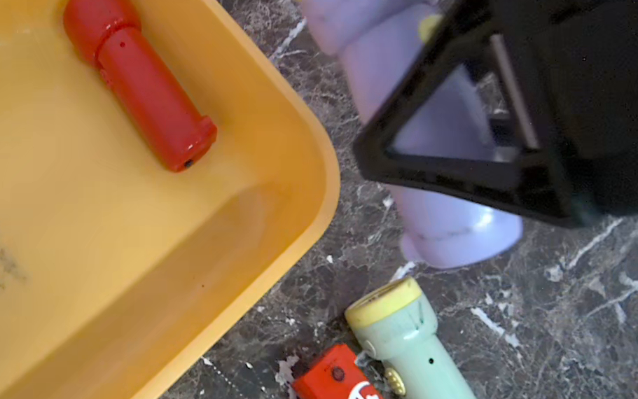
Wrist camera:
How far from the camera would you say the spot at 428,2 is, in cm?

Around 18.9 centimetres.

How far from the camera would you say the spot at 60,152 is, in cm?

Around 27.1 centimetres.

How far from the camera would you say the spot at 627,271 is, in cm?

Around 44.0 centimetres.

How far from the camera would you say the spot at 41,298 is, in cm?

Around 23.3 centimetres.

How far from the camera would you say the spot at 594,271 is, in cm?

Around 42.6 centimetres.

